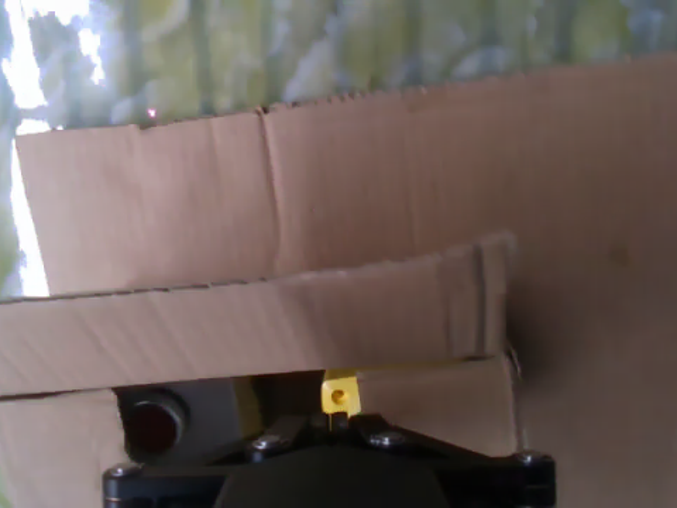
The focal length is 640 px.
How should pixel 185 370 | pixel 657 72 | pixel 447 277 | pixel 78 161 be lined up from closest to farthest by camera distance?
pixel 447 277 → pixel 185 370 → pixel 657 72 → pixel 78 161

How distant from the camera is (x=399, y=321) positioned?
225 millimetres

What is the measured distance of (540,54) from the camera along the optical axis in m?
0.331

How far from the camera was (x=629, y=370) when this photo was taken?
1.181 feet

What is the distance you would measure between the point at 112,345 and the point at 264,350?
0.056 metres

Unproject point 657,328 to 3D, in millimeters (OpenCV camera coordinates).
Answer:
(176, 41, 353)

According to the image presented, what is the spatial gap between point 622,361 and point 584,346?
0.023 metres

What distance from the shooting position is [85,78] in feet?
1.188

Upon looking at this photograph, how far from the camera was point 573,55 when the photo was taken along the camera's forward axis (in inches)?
12.98

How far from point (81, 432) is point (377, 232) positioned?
181 mm

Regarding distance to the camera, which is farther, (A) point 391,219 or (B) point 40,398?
(A) point 391,219

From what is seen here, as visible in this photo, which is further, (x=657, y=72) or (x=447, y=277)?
(x=657, y=72)

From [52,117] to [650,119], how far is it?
0.328 m

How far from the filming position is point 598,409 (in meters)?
0.368

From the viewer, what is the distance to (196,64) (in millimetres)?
353

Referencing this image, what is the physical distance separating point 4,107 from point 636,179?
0.355 metres

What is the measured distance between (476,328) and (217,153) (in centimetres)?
19.4

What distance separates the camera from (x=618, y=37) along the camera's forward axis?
1.067ft

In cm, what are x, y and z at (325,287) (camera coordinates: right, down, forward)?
(-0.5, 1.1, 21.9)

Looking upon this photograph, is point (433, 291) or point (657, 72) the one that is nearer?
point (433, 291)

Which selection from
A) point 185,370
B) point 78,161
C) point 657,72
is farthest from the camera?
point 78,161

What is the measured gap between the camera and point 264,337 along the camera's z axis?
0.232 metres

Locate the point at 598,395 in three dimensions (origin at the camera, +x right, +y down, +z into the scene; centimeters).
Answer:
(14.9, 8.1, 36.6)
